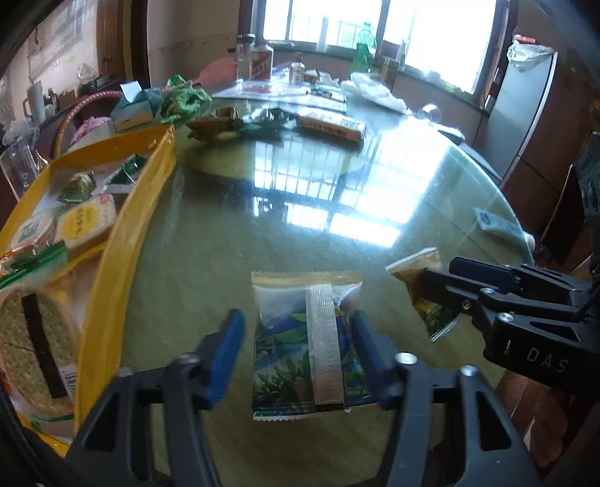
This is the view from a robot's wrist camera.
Q: Camera-wise, pixel (152, 141) or pixel (261, 99), which is closer? Return JSON.
A: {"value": "pixel (152, 141)"}
Q: What's the range from the camera to pixel (425, 196)? Give it in cm. Return JSON.
A: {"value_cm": 29.5}
Q: How far from pixel (466, 378) is pixel (347, 251)? Give it in cm. Return JSON.
A: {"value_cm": 16.7}
Q: is pixel (466, 378) nearer to camera compared to pixel (352, 198)
Return JSON.
A: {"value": true}
Q: Tell me the distance between the camera and pixel (347, 251). Give it in cm. Return JSON.
A: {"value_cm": 21.7}
Q: From the camera, how far is pixel (312, 286)? Give it in cm. Return JSON.
A: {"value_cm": 12.9}
Q: distance pixel (152, 141) and pixel (352, 198)
Give it in cm. Return JSON.
A: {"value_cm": 25.6}
